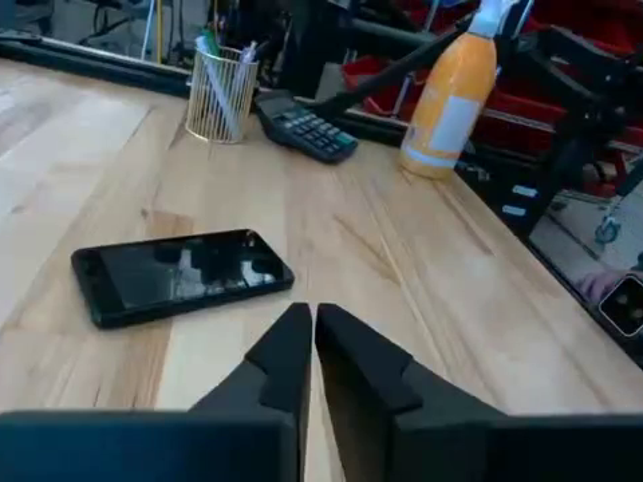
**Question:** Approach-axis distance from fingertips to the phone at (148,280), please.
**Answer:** 178 millimetres.

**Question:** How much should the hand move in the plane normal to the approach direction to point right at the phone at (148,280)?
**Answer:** Left 100 millimetres and down 70 millimetres.

